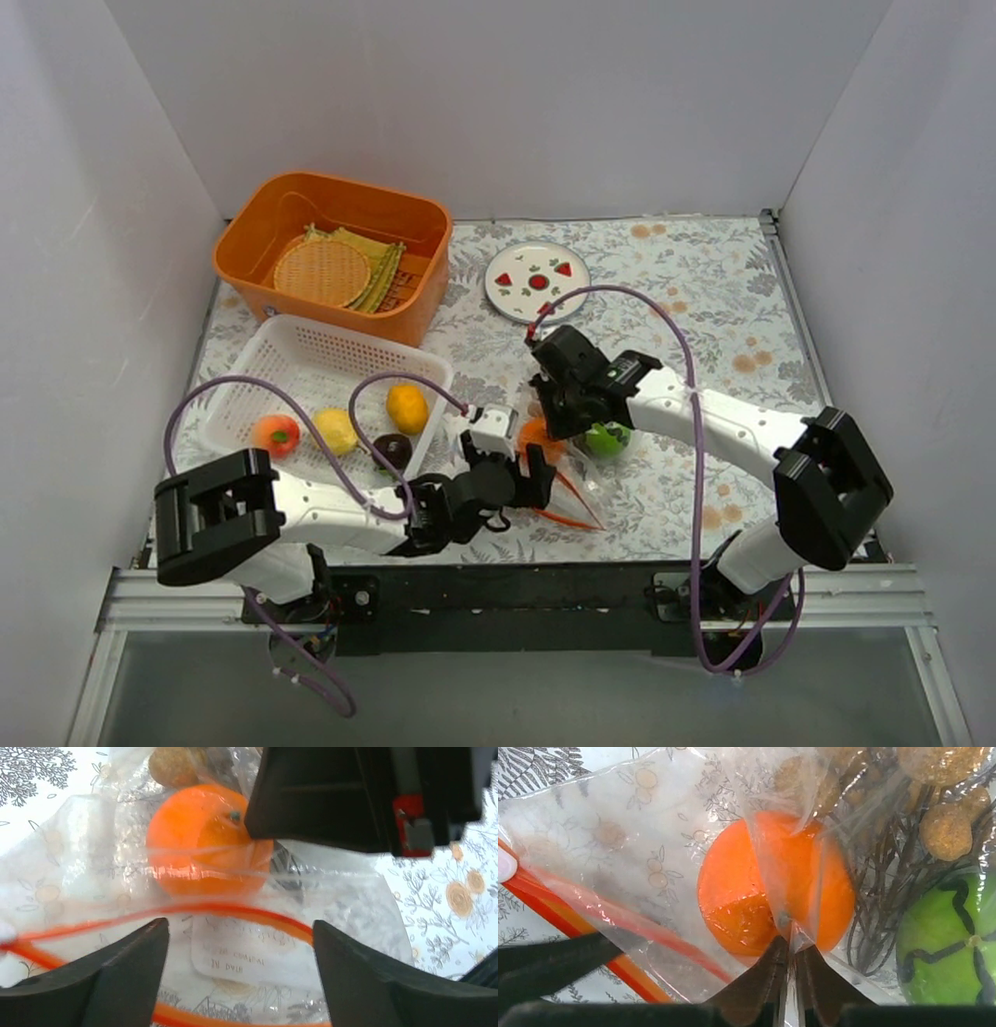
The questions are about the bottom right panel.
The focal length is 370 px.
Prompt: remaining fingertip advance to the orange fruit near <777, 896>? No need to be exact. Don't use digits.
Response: ten millimetres

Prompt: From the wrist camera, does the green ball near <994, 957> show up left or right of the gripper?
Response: right

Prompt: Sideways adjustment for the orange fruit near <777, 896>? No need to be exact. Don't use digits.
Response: left six millimetres

